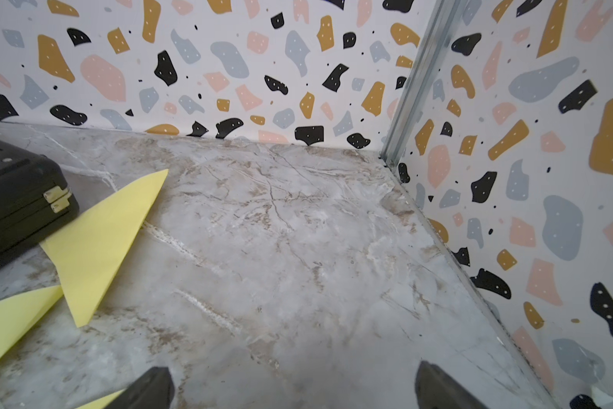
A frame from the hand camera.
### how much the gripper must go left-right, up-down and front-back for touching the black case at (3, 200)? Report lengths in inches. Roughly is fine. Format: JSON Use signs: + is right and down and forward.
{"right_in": -9, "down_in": -1, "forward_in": 5}

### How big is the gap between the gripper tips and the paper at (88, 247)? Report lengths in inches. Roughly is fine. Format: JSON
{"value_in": 9}

